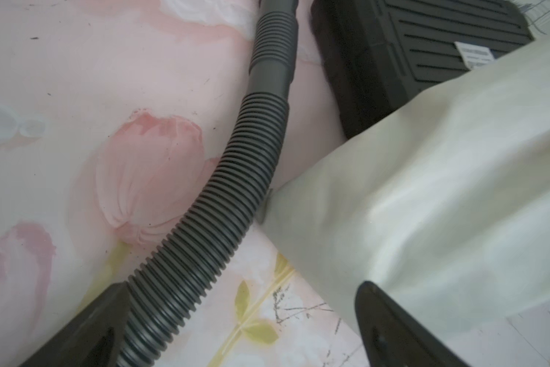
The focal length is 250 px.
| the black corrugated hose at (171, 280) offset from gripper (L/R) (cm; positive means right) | -4.3 |
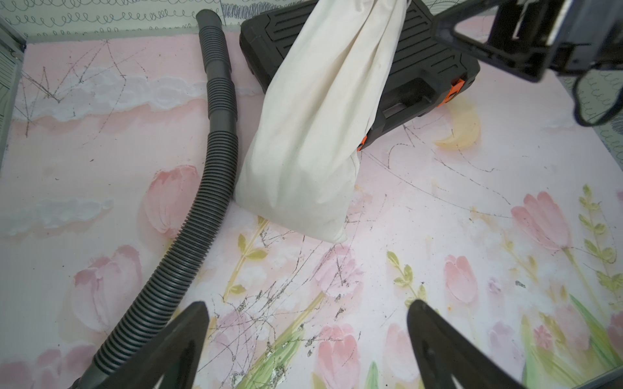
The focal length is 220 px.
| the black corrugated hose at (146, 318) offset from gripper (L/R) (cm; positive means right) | -18.2 |
